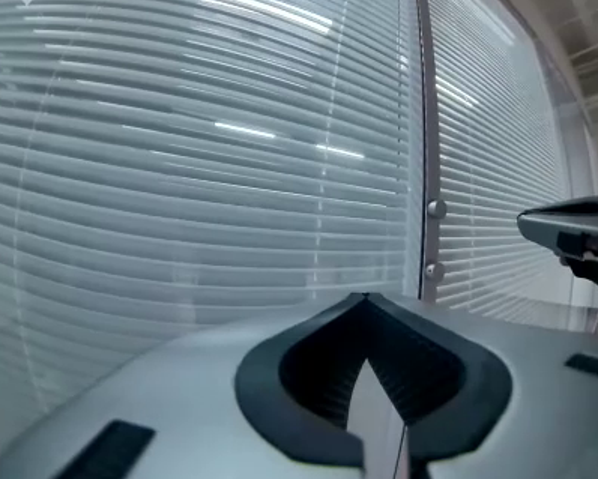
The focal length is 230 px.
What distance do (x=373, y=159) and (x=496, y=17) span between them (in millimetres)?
873

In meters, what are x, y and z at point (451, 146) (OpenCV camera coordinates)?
(0.268, -0.161, 0.318)

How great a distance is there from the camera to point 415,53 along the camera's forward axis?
0.924ft

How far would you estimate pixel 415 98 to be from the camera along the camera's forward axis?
290 millimetres

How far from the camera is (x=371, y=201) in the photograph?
29.1 centimetres

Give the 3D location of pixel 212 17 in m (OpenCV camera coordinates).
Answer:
(-0.130, -0.262, 0.204)

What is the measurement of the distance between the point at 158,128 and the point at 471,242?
1.640 ft

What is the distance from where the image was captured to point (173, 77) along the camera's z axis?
0.678 feet

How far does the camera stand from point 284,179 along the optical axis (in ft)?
0.856

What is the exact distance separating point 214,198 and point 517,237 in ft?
2.094

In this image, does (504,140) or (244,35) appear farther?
(504,140)

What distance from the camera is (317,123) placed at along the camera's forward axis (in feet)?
0.855

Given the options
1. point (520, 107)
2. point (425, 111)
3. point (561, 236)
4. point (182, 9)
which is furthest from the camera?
point (520, 107)

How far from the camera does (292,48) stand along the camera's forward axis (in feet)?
0.770

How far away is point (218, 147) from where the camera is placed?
0.237 metres

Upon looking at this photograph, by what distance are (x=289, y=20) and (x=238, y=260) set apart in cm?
31.8

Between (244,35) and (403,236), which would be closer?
(244,35)

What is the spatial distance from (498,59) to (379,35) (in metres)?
0.481

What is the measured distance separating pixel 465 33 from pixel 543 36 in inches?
43.86

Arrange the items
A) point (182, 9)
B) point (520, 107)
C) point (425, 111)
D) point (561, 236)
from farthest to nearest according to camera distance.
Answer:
point (520, 107) > point (425, 111) > point (182, 9) > point (561, 236)

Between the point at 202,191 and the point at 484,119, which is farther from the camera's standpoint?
the point at 484,119

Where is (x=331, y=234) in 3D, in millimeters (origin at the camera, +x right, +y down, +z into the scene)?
(39, -5, 281)

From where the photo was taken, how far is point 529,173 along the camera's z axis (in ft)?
1.328
